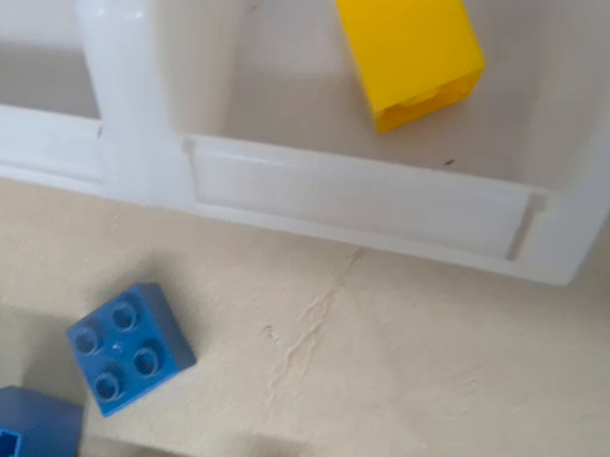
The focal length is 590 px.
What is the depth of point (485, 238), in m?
0.156
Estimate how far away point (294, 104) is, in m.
0.207
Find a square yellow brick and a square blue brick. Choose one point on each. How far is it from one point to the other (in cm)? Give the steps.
Square yellow brick: at (399, 3), depth ≈ 16.9 cm
Square blue brick: at (128, 341), depth ≈ 20.2 cm
Gap in the image plane ≈ 12.9 cm
Depth gap = 20.2 − 16.9 = 3.3 cm
Total distance = √(gap in the image plane² + depth gap²) = √(12.9² + 3.3²) = 13.3 cm
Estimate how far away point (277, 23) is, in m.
0.211
